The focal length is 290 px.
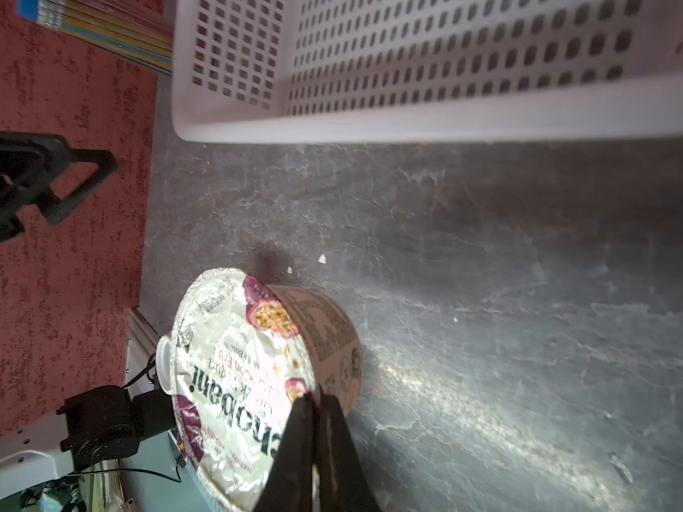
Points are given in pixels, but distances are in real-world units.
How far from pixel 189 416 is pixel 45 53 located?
0.694 metres

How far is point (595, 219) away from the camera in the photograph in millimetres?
167

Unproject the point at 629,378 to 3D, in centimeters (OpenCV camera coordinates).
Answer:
(14.2, 5.7, 16.0)

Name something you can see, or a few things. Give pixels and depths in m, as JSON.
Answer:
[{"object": "Chobani cup", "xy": [237, 367], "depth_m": 0.115}]

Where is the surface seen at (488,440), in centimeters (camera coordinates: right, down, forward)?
(9.3, 11.0, 19.7)

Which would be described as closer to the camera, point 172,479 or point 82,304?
point 172,479

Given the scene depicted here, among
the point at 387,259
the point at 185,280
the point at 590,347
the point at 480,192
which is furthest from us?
the point at 185,280

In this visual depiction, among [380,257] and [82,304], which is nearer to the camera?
[380,257]

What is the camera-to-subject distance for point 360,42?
9.71 inches

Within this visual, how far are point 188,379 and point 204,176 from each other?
371 millimetres

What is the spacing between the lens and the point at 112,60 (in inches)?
20.89

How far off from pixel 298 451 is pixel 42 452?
439mm

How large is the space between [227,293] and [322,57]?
0.250m

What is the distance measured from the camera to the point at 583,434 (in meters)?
0.171

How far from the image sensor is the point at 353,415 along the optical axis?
26.0cm

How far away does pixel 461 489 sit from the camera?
207 millimetres

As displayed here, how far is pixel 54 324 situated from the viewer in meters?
0.542

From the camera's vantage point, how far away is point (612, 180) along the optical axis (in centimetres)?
16.2
